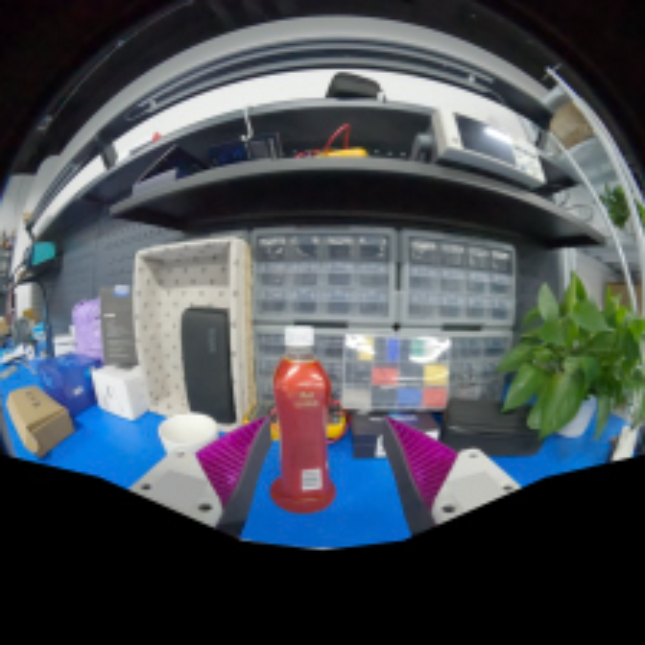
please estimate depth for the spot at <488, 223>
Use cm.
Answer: approximately 48.3 centimeters
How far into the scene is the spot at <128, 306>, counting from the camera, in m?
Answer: approximately 0.463 meters
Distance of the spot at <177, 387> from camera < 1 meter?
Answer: yes
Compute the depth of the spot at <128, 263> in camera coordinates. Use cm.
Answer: approximately 68.0 centimeters
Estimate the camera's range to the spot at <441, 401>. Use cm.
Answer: approximately 41.0 centimeters
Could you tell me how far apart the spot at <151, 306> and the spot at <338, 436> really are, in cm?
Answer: approximately 46.8 centimeters
